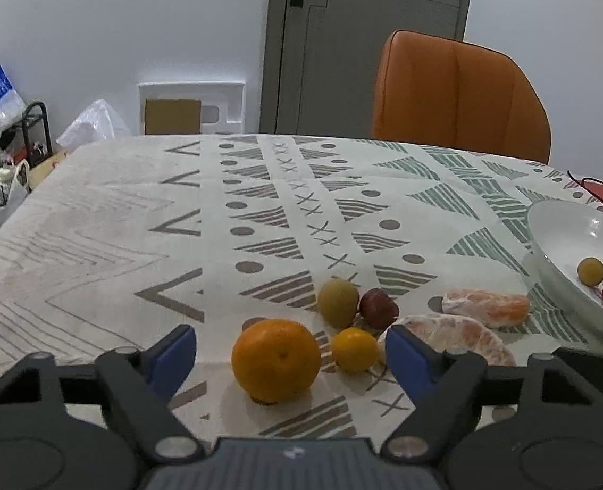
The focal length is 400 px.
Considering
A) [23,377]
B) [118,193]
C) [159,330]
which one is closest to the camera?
[23,377]

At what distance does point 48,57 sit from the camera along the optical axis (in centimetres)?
132.0

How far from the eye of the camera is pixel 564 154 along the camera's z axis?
1042 mm

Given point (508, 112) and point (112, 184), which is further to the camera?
point (508, 112)

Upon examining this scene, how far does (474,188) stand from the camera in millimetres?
413

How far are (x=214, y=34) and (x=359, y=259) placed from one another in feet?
4.864

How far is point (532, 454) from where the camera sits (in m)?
0.052

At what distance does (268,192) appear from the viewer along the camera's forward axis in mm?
361

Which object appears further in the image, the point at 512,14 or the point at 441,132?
the point at 512,14

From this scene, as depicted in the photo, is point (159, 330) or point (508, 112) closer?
point (159, 330)

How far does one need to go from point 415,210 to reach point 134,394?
0.318m

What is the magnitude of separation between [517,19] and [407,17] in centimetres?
49.4

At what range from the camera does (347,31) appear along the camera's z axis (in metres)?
1.479

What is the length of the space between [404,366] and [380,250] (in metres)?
0.181

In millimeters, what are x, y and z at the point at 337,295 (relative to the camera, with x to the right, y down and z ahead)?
(21, 30, 232)

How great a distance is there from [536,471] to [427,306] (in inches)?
8.39

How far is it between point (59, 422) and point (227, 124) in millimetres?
1675

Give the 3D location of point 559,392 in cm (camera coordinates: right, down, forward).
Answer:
(6.4, 3.6, 7.8)

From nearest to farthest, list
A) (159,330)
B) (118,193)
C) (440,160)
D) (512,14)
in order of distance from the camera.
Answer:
(159,330), (118,193), (440,160), (512,14)

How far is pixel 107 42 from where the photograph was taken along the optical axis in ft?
4.427

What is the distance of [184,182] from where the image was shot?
365 millimetres

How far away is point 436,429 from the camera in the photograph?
65 mm

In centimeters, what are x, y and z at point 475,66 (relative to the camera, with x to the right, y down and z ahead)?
(38.6, -39.2, 75.3)
